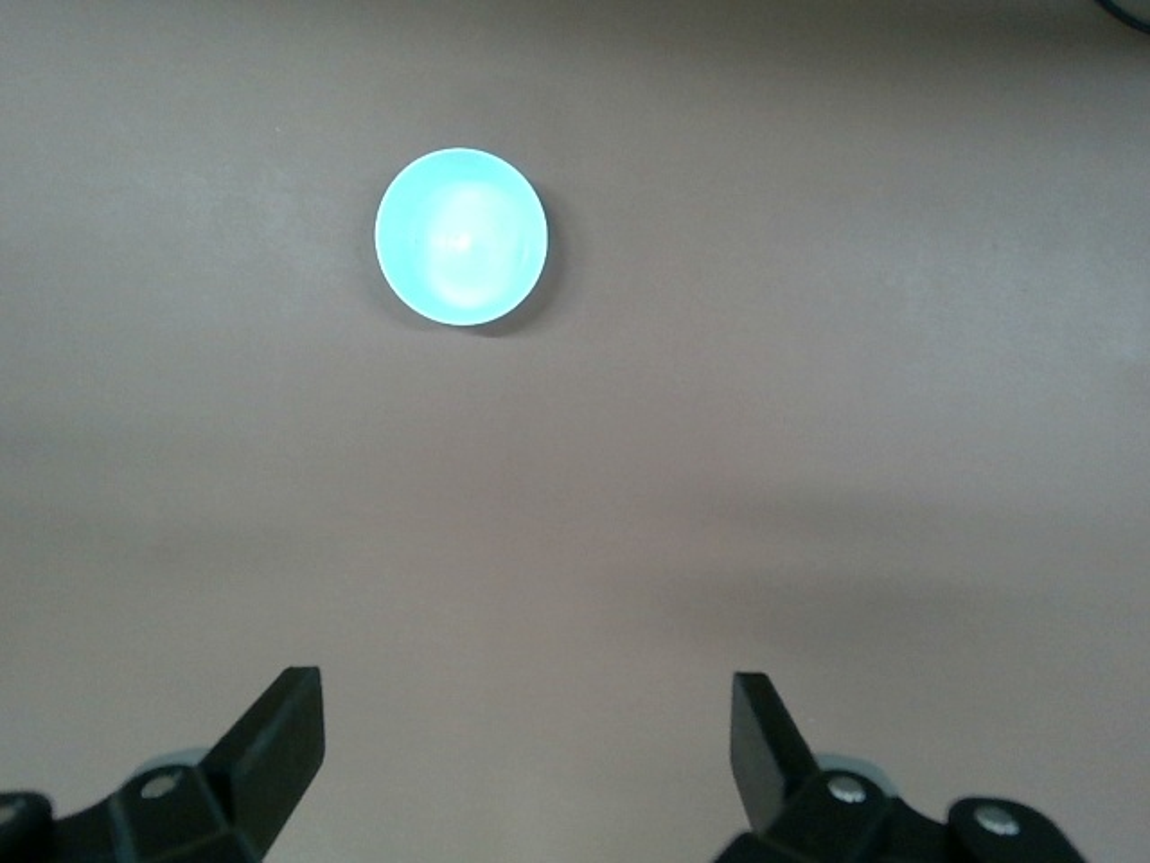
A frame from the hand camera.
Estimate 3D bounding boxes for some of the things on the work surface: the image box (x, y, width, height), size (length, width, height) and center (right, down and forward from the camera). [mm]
- light blue bowl: [376, 149, 172, 176]; [119, 118, 31]; [-81, -141, 512] mm

